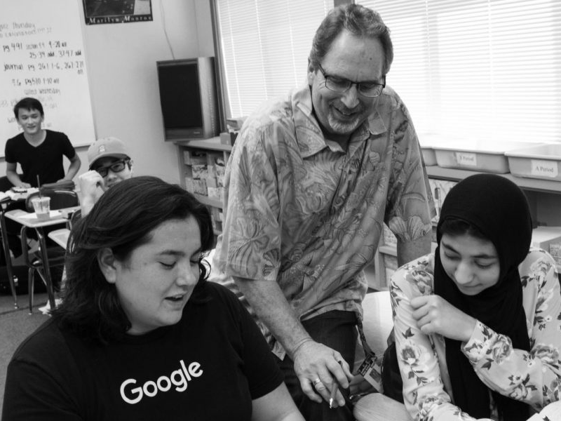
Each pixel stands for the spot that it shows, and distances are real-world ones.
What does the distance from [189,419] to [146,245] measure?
0.36 meters

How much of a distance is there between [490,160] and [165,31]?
3.96 m

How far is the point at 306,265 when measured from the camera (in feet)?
6.37

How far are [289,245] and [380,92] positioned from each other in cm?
50

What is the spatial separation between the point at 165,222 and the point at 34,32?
4.99m

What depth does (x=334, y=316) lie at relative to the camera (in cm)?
196

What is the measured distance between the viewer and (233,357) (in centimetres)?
145

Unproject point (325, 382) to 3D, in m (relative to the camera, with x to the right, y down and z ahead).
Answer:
(0.10, 0.40, 1.59)

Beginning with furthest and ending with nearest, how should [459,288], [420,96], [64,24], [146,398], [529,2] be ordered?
1. [64,24]
2. [420,96]
3. [529,2]
4. [459,288]
5. [146,398]

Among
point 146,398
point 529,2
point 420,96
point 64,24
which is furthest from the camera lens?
point 64,24

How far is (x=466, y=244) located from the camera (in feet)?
4.83

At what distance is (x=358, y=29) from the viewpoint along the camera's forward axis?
1.69m

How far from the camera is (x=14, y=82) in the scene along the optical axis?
5.66 meters

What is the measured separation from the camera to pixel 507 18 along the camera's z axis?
3.35 m

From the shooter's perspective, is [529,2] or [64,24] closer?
[529,2]

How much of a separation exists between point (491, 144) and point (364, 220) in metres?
1.75

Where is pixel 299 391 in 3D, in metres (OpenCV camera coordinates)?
(0.05, 0.49, 1.85)

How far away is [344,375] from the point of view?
5.18 ft

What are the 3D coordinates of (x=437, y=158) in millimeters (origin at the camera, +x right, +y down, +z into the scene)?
(810, -269, 3500)

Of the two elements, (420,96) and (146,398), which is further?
(420,96)

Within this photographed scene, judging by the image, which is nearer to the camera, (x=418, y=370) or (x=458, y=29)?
(x=418, y=370)

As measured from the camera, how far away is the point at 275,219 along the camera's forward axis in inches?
71.9

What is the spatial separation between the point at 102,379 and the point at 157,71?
17.1 ft
